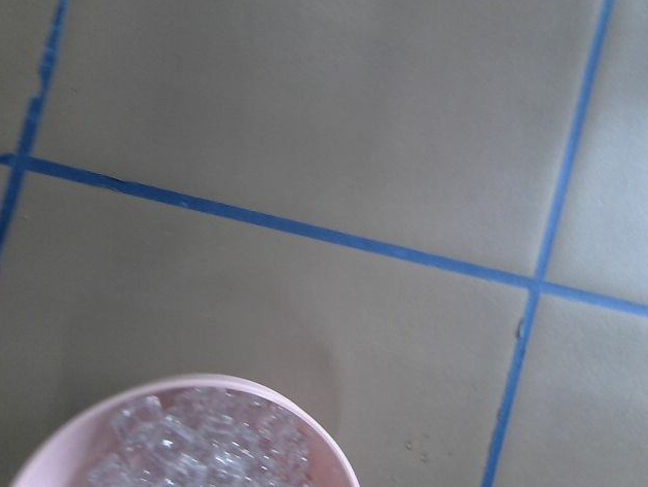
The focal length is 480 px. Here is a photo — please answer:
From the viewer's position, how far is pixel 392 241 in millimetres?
374

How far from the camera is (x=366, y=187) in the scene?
369mm

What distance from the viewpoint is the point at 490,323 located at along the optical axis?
0.390 metres

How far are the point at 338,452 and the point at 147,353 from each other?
158 millimetres

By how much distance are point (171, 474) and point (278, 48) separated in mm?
305

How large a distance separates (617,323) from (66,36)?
49.0 centimetres

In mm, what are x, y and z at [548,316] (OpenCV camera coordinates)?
(188, 61, 398)

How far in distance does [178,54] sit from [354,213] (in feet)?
0.570

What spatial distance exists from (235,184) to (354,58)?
0.438ft

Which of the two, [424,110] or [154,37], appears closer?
[154,37]

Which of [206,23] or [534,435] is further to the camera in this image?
[534,435]

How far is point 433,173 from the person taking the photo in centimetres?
37.8

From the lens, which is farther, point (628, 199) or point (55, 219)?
point (628, 199)

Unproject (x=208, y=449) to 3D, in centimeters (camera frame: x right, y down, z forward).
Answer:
(-7.7, 13.7, 31.6)

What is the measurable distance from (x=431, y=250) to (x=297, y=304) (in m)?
0.115

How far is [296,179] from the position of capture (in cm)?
36.0

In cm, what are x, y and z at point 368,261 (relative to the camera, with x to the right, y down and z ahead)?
(3.5, 1.4, 37.1)

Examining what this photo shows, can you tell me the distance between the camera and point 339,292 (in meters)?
0.369

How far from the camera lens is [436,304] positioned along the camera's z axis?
1.252 feet

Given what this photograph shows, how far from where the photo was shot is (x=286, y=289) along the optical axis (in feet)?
1.187

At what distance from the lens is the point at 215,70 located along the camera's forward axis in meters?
0.349
